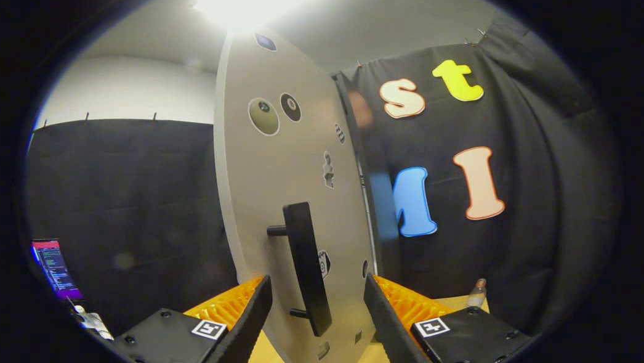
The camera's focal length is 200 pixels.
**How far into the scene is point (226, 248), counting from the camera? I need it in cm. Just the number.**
109.0

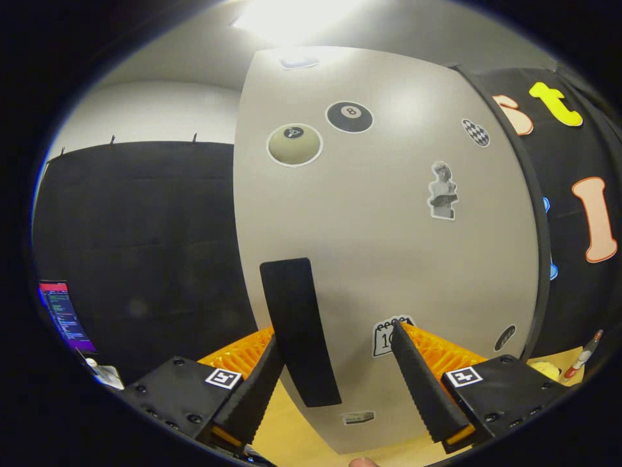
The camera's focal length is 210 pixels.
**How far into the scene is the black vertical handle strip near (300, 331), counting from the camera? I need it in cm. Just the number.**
11.1

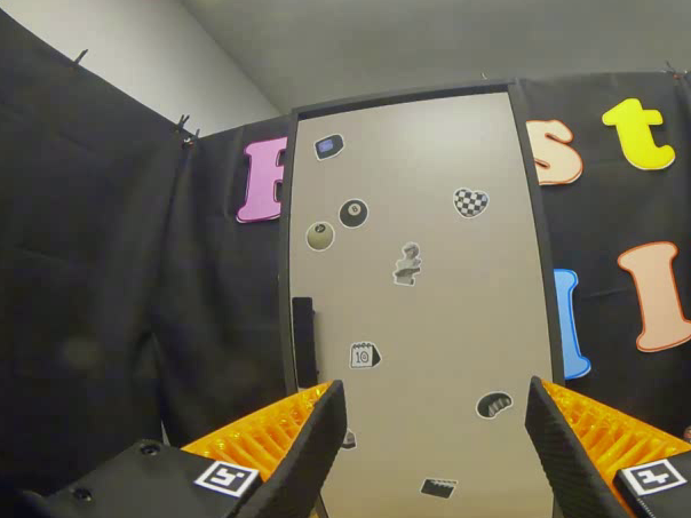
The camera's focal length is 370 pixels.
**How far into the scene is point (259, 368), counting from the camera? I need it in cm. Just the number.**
108.8

